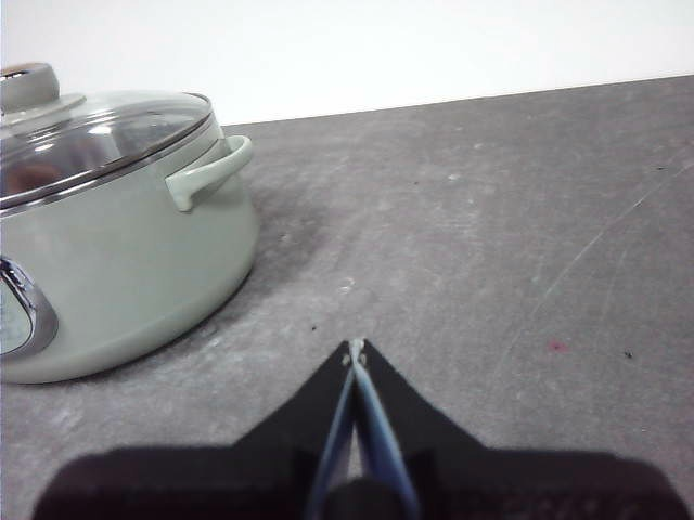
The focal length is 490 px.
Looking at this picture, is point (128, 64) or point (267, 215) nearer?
point (267, 215)

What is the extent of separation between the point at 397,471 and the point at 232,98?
34.03 inches

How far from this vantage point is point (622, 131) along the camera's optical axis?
529 mm

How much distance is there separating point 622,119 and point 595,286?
1.062 feet

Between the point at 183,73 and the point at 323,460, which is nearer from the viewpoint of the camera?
the point at 323,460

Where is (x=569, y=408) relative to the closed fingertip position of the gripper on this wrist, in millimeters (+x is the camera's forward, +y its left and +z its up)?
(119, -110, -52)

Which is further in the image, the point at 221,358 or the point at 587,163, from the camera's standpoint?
the point at 587,163

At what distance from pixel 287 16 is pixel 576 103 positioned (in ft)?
1.440

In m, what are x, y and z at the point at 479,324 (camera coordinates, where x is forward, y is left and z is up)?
(0.318, -0.081, -0.043)

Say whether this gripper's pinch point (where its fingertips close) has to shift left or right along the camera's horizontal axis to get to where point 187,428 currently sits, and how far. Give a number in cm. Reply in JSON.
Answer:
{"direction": "left", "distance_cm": 10.0}

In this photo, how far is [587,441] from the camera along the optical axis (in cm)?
23.6

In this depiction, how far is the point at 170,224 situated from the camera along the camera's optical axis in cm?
31.4

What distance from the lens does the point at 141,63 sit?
865mm

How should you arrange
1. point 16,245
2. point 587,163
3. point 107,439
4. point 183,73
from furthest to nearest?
point 183,73, point 587,163, point 107,439, point 16,245

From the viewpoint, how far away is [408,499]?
0.243 feet

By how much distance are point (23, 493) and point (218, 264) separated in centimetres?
17.3

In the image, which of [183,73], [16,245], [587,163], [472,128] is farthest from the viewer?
[183,73]

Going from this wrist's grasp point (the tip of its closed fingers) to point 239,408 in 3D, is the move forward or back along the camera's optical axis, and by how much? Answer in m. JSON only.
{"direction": "forward", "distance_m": 0.163}

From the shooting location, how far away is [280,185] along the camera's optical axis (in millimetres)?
591

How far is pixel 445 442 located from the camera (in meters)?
0.081

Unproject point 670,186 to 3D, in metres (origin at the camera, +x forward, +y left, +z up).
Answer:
(0.417, -0.268, 0.061)

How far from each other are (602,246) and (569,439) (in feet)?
0.581

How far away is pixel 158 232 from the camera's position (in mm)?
309

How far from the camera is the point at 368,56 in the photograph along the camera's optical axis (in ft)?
2.464

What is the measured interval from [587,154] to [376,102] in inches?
14.89

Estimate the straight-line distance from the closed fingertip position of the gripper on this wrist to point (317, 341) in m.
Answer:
0.205

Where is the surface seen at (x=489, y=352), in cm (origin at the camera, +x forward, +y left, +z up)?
(29.6, -8.1, -5.7)
